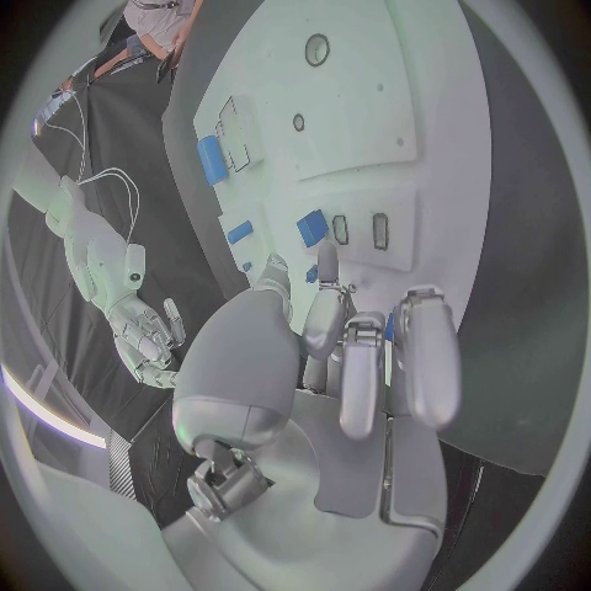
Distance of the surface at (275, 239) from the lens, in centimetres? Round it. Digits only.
23

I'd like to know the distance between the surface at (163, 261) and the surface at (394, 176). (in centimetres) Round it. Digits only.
119

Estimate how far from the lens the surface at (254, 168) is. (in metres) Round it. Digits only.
0.19

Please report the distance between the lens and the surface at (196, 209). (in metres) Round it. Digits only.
0.44

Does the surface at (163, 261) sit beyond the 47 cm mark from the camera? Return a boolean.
True

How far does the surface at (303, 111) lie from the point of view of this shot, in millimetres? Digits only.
104

